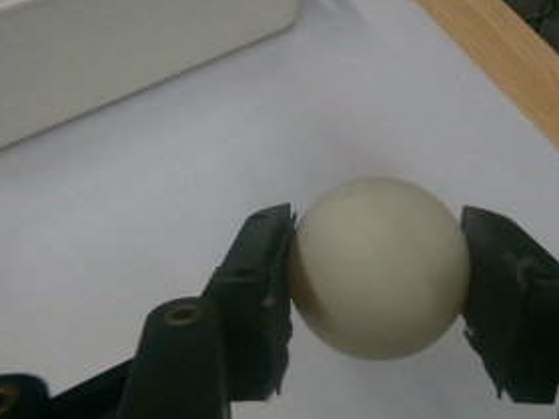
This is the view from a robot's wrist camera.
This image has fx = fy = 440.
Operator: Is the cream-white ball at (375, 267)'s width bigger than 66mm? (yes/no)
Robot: no
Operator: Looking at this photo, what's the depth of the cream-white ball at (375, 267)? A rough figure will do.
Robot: approx. 8cm
